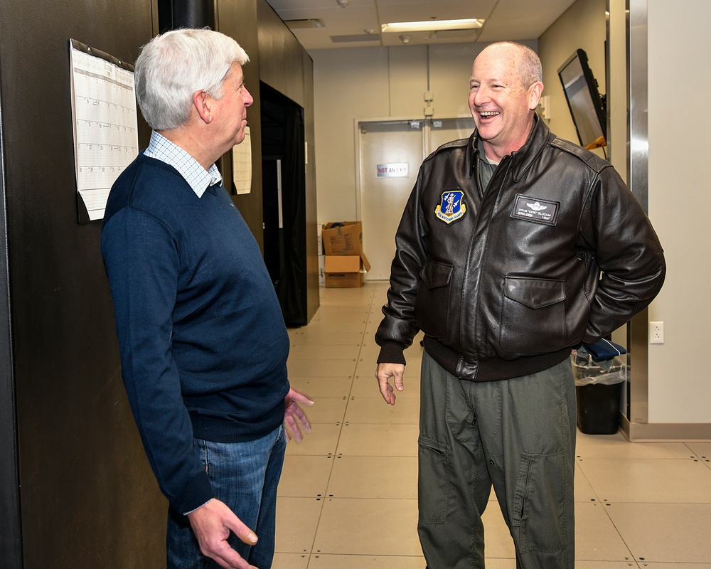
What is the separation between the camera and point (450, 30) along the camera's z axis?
28.7ft

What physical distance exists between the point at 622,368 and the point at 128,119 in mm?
2989

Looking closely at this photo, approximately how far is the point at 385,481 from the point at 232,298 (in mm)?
2205

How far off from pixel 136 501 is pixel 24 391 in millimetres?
815

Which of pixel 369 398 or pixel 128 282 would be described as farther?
pixel 369 398

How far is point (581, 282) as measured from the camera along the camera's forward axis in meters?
2.03

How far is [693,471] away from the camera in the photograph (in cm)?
347

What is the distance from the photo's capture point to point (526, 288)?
1.92 metres

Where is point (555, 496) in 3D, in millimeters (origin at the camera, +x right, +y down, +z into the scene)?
(572, 606, 2012)

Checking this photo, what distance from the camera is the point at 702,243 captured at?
376 cm

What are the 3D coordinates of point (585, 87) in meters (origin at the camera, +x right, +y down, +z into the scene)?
(1.67, -1.43, 5.11)

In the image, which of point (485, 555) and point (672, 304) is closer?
point (485, 555)

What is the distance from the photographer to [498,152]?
2.07 meters

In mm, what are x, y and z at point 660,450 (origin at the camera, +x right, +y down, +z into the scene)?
(1614, 880, 3730)

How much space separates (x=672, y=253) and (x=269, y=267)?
4327 millimetres

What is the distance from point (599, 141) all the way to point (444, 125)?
5.73 metres

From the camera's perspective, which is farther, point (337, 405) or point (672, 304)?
point (337, 405)

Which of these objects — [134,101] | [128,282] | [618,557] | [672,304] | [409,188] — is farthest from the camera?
[409,188]

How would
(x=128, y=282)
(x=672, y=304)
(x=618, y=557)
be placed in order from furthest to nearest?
1. (x=672, y=304)
2. (x=618, y=557)
3. (x=128, y=282)

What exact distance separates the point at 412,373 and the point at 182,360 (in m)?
4.09

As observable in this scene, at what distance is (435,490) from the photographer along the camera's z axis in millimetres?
2137

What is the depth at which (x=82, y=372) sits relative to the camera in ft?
5.88

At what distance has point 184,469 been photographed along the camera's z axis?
131 cm
